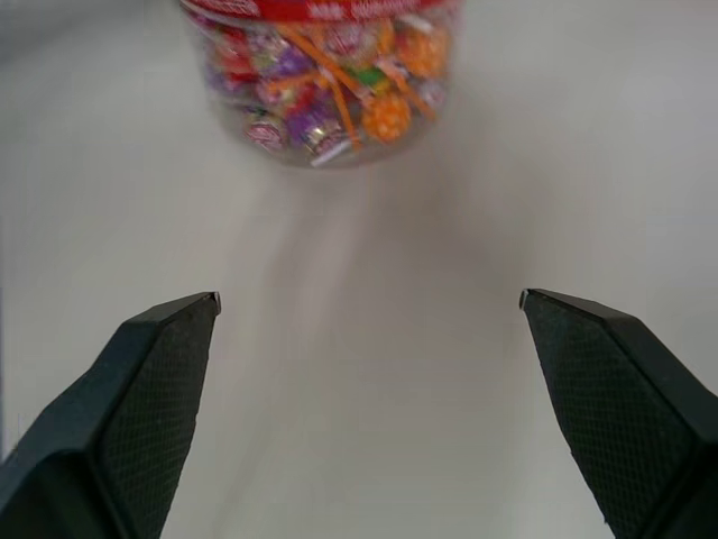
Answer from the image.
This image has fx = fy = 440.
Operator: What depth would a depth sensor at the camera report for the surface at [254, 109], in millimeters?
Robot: 204
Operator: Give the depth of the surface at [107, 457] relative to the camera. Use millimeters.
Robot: 57
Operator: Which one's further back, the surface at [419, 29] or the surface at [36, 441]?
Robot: surface at [419, 29]
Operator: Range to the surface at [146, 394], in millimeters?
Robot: 65
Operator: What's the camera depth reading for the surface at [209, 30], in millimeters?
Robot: 174
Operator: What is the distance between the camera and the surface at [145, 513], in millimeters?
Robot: 65
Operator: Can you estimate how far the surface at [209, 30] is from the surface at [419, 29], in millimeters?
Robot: 83
